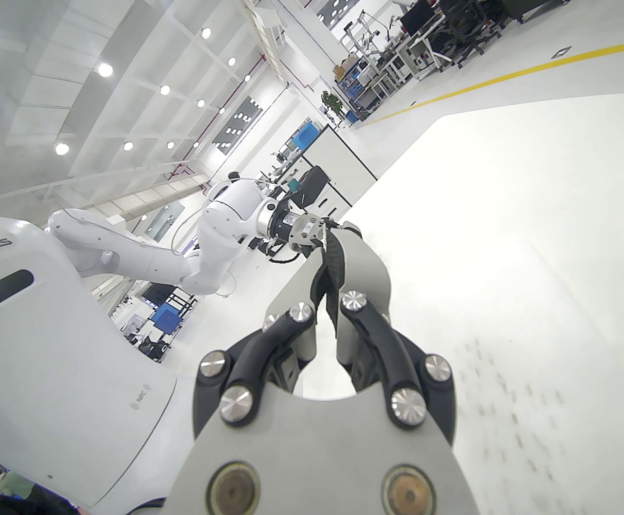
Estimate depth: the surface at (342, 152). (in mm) 2272 millimetres
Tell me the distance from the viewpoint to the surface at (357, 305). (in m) 0.084 metres
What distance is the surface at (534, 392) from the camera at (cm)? 15.4 centimetres
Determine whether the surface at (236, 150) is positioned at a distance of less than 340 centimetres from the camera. No
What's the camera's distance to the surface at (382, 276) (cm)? 9.7 centimetres
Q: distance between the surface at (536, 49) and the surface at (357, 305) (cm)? 323.0 centimetres
